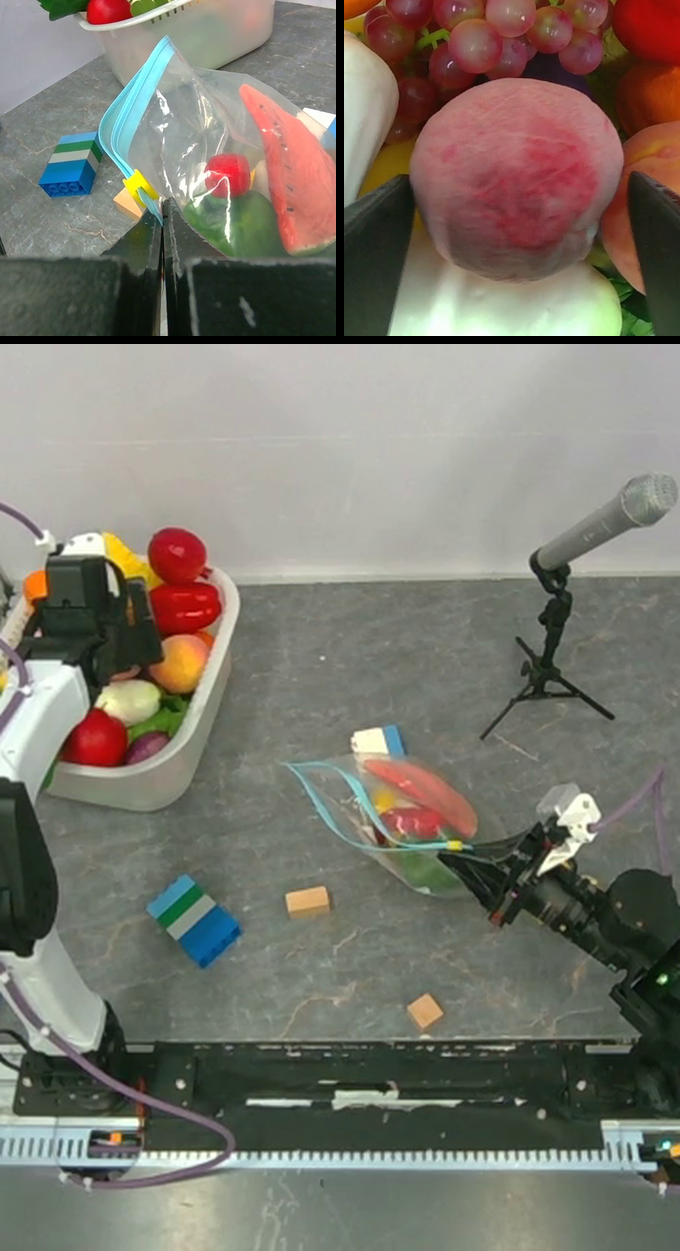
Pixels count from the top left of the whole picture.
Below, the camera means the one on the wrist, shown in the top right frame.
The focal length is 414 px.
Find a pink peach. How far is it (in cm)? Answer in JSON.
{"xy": [515, 173], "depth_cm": 11.4}
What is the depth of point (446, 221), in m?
0.12
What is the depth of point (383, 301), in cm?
11.6
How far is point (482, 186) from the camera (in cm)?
11.6
